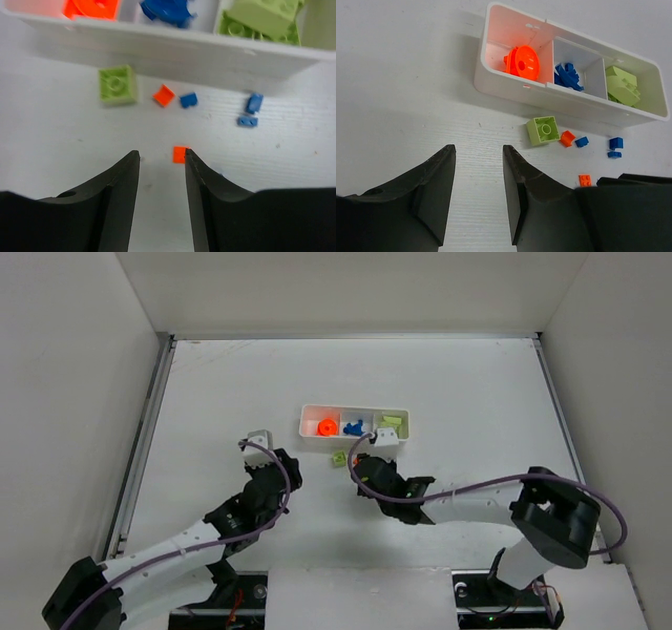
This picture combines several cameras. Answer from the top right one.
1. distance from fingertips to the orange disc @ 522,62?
Looks like 18.1 cm.
